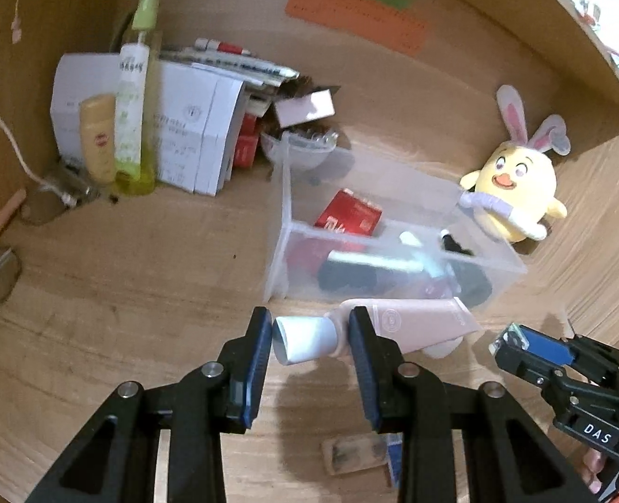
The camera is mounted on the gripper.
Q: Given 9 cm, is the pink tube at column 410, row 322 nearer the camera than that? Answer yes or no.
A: no
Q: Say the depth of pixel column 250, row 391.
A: The depth of pixel column 250, row 391 is 7.1 cm.
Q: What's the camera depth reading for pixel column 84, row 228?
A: Pixel column 84, row 228 sits 21.2 cm from the camera.
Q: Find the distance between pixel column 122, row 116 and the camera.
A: By my estimate, pixel column 122, row 116 is 20.8 cm from the camera.
